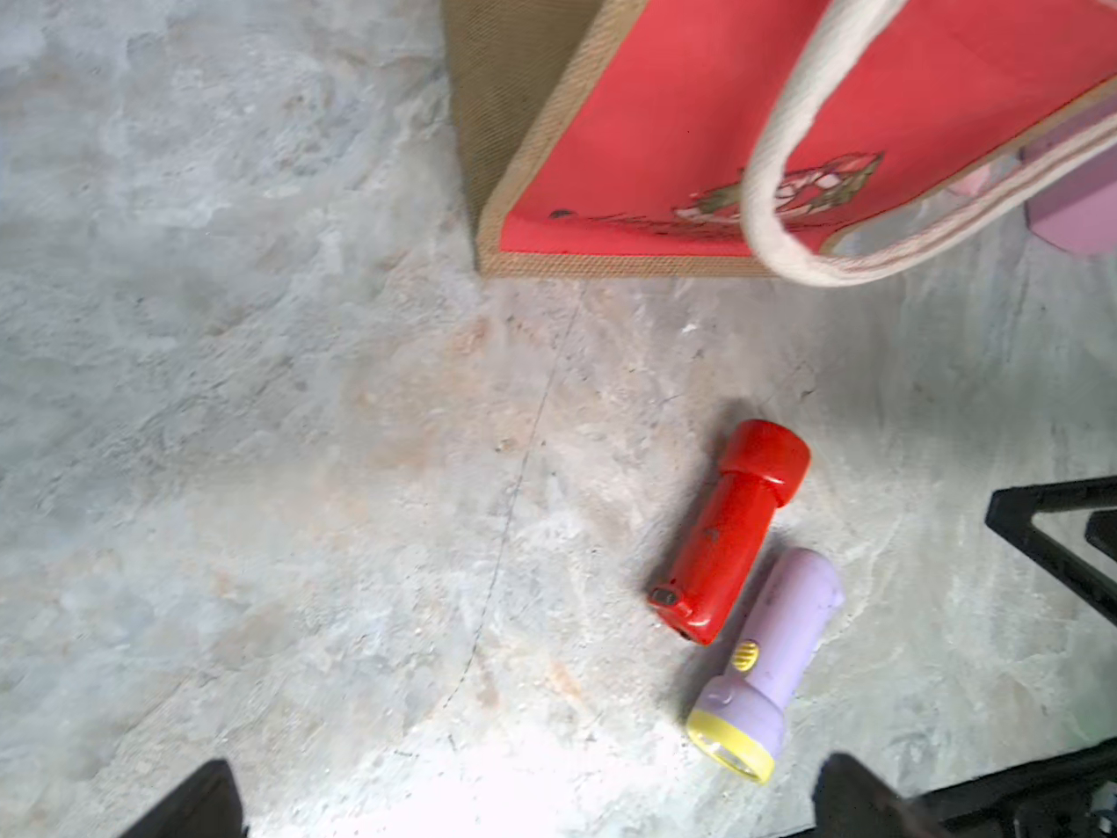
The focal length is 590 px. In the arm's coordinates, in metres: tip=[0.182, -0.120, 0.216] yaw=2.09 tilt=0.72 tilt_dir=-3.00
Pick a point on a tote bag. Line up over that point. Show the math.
Tote bag: pixel (699, 83)
Going straight down, the gripper lands at: (394, 633)
Error right in the image: about 0.088 m
Error up in the image: about 0.195 m
Image right, in the arm's axes = (cos(yaw), sin(yaw)) = (cos(2.09), sin(2.09)) = (-0.496, 0.868)
Image up, in the arm's axes = (-sin(yaw), cos(yaw)) = (-0.868, -0.496)
Move = error right * image right + error up * image up = 0.088 * (-0.496, 0.868) + 0.195 * (-0.868, -0.496) = (-0.213, -0.020) m
Goal = tip + move = (0.182, -0.120) + (-0.213, -0.020) = (-0.031, -0.140) m
Length of the move = sqrt((-0.213)^2 + (-0.020)^2) = 0.214 m
Lined up to begin with (within 0.02 m)? 0.214 >= 0.02, so no
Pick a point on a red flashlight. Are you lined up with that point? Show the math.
Red flashlight: pixel (730, 532)
Going straight down, the gripper lands at: (394, 633)
Error right in the image: about 0.172 m
Error up in the image: about 0.047 m
Image right, in the arm's axes = (cos(yaw), sin(yaw)) = (cos(2.09), sin(2.09)) = (-0.496, 0.868)
Image up, in the arm's axes = (-sin(yaw), cos(yaw)) = (-0.868, -0.496)
Move = error right * image right + error up * image up = 0.172 * (-0.496, 0.868) + 0.047 * (-0.868, -0.496) = (-0.126, 0.126) m
Goal = tip + move = (0.182, -0.120) + (-0.126, 0.126) = (0.056, 0.006) m
Length of the move = sqrt((-0.126)^2 + 0.126^2) = 0.178 m
Lined up (within 0.02 m)? 0.178 >= 0.02, so no
